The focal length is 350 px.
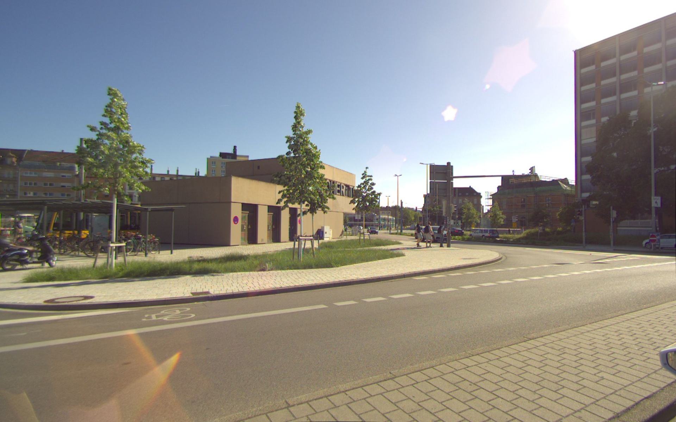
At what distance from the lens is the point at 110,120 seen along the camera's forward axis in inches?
445

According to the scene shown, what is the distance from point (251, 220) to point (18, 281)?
652 inches

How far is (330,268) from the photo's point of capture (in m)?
11.5

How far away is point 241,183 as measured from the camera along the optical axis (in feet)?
79.4

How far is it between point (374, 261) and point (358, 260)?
938mm

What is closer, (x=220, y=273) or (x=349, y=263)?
(x=220, y=273)

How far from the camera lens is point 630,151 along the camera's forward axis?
41.6 m

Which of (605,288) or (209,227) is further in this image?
(209,227)

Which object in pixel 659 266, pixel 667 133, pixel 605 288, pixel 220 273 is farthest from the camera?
pixel 667 133

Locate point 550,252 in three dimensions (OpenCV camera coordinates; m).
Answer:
(11.24, 1.99, 18.55)

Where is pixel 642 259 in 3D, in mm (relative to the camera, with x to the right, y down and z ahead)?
(12836, 1857, 14747)

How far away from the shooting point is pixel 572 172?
73796mm

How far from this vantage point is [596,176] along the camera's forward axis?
48.4 metres

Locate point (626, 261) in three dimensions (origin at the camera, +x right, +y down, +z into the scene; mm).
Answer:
(11011, 1792, 13358)

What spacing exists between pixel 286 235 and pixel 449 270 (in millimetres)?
20166

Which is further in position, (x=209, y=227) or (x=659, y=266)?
(x=209, y=227)

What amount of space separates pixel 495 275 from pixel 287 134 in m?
8.96

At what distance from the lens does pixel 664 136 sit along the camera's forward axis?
3899 centimetres

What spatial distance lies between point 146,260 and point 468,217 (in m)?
72.5

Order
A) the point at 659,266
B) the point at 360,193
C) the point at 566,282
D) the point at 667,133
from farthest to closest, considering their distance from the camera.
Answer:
the point at 667,133 → the point at 360,193 → the point at 659,266 → the point at 566,282

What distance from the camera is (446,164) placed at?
2624 cm

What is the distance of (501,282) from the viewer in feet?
28.2

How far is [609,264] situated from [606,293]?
6.96 meters
